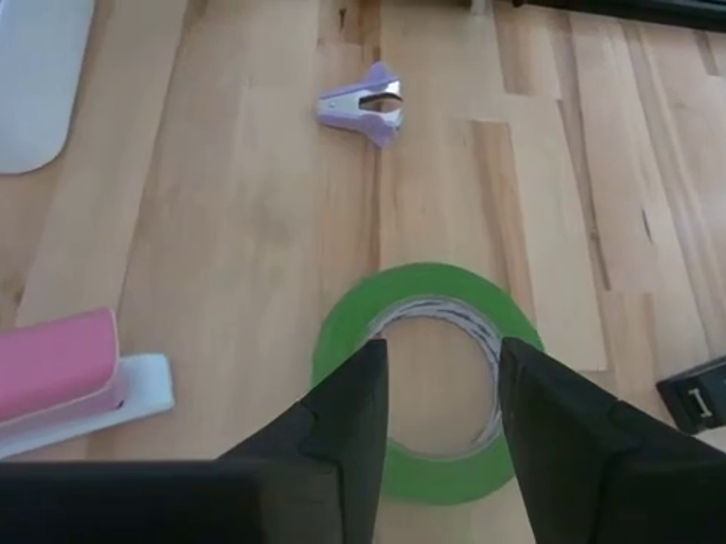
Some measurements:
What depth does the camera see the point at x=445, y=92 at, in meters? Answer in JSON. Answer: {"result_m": 0.351}
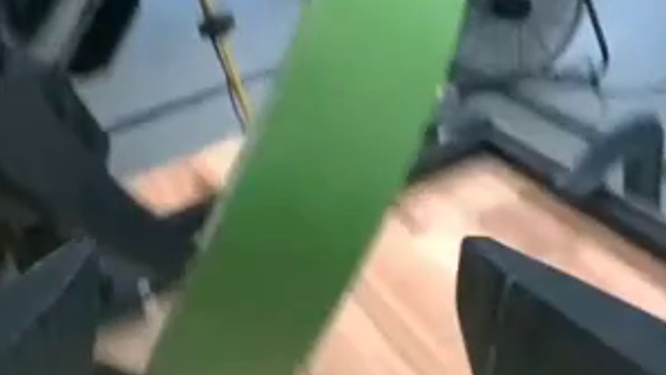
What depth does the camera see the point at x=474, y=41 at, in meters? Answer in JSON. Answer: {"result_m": 2.325}
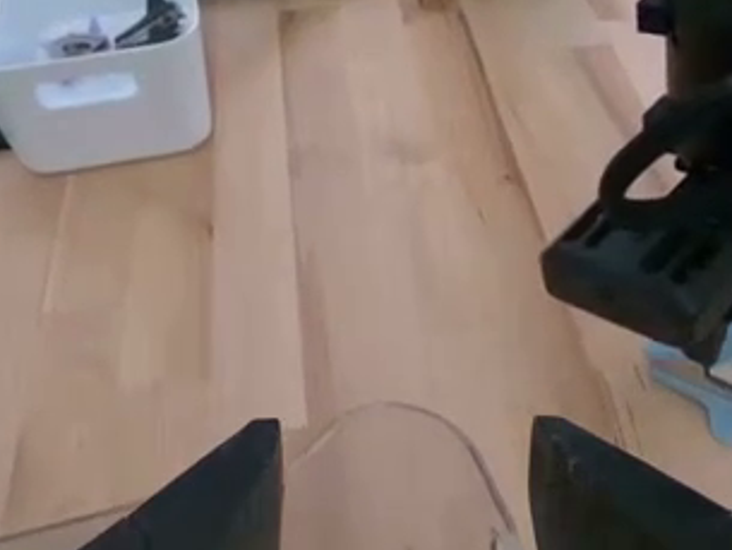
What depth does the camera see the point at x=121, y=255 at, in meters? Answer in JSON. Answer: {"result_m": 0.443}
